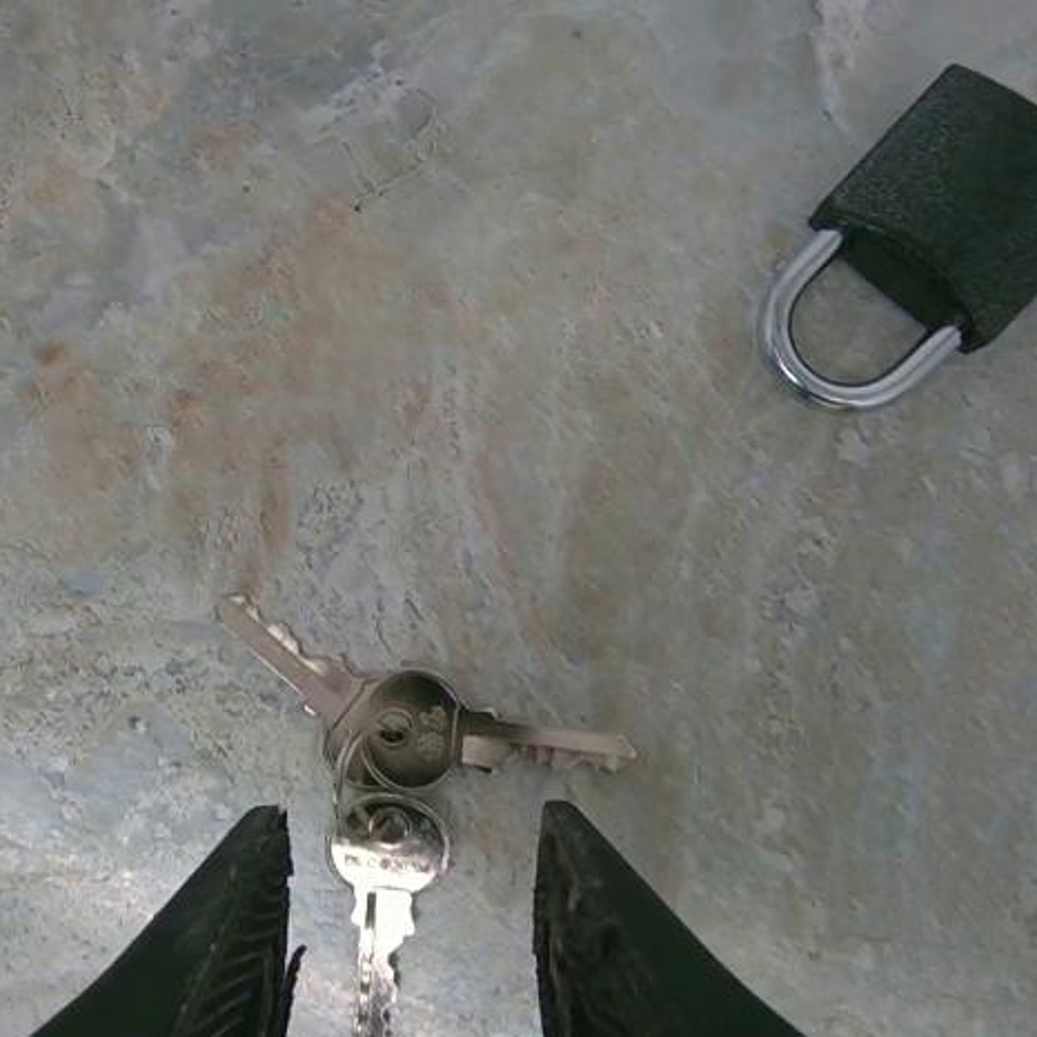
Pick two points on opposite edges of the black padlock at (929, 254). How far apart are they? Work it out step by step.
Actual size: about 3.1 cm
Endpoints: (847, 178), (1004, 325)
Apparent size = sqrt((1004 - 847)^2 + (325 - 178)^2) = 215 px
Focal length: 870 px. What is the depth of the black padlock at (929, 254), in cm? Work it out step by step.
Distance from the camera = focal length * actual size / apparent size = 870 * 3.1 / 215 = 12.5 cm
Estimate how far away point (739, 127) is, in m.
0.14
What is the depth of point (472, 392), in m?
0.14
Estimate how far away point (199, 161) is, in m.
0.15
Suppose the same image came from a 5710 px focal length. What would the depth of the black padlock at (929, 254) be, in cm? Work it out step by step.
Distance from the camera = focal length * actual size / apparent size = 5710 * 3.1 / 215 = 82.3 cm
